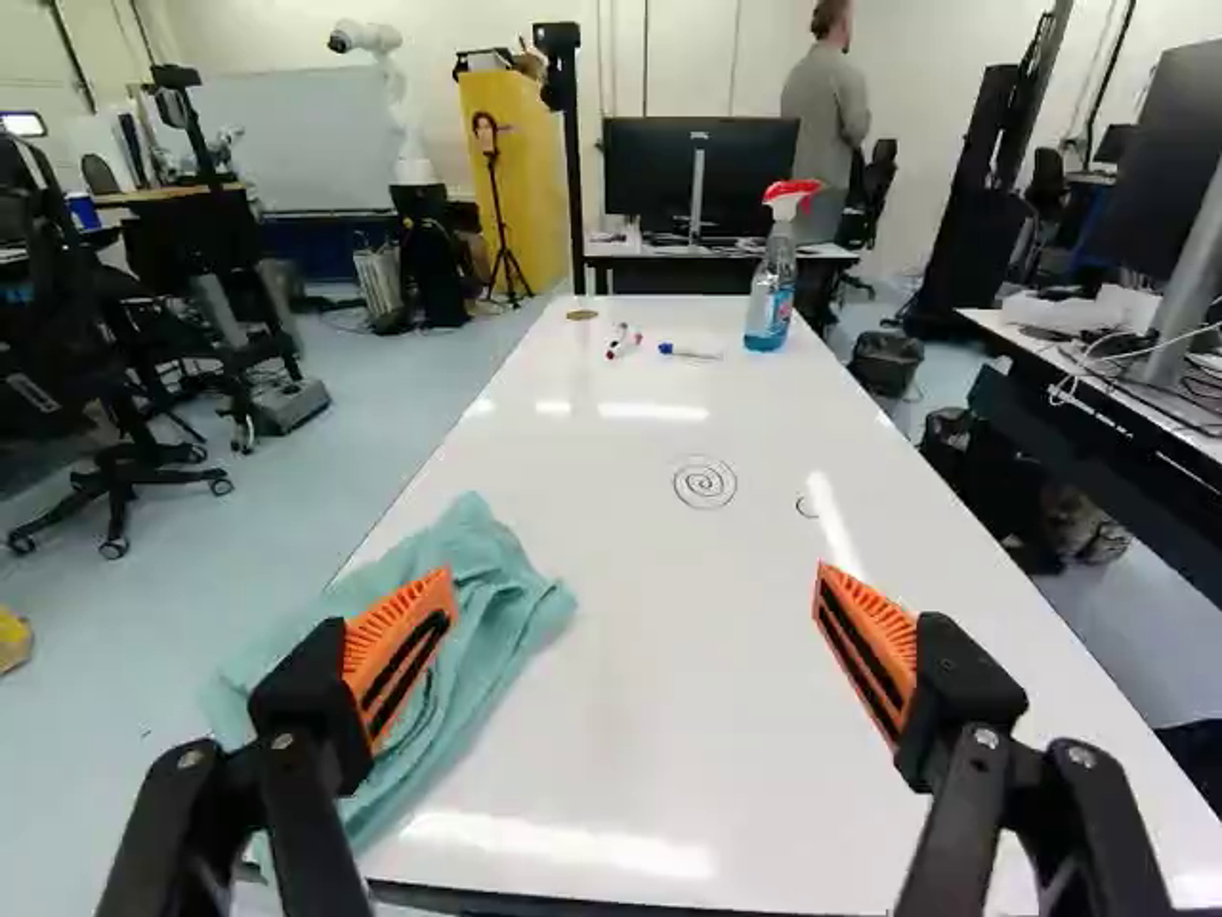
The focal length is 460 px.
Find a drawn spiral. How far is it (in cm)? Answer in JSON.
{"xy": [703, 484], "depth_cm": 50.2}
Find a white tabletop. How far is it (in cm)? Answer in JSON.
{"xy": [650, 763], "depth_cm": 25.8}
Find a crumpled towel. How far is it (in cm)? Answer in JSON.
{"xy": [495, 593], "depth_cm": 32.8}
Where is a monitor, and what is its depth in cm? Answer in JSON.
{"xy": [699, 172], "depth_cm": 177.9}
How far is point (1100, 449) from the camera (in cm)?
73.3
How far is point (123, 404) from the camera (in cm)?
187.7
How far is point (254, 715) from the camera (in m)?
0.105
